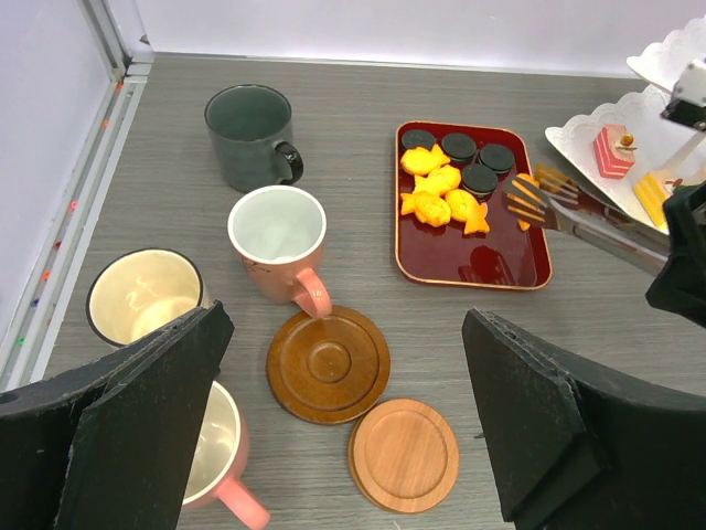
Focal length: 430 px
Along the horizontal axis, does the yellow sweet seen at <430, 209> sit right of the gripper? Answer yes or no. yes
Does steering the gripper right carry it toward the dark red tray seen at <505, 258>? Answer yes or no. yes
